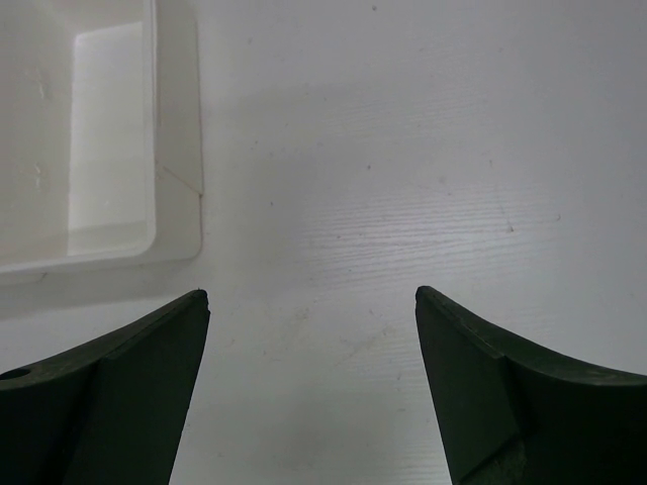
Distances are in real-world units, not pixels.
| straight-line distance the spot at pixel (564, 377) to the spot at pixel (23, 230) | 36.9 cm. |
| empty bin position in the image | (101, 131) |
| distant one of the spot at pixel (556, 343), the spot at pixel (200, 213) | The spot at pixel (200, 213). |
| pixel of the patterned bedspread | Not found. |
